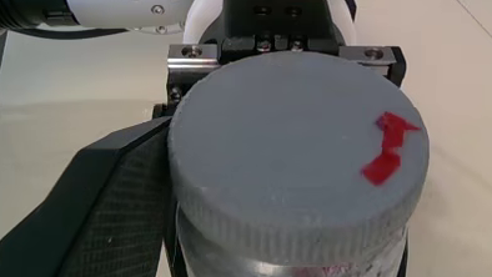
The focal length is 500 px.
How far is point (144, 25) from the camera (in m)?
0.221
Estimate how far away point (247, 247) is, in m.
0.072
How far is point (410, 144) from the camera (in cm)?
8.3
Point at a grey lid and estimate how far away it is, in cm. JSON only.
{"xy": [276, 134], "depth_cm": 8.3}
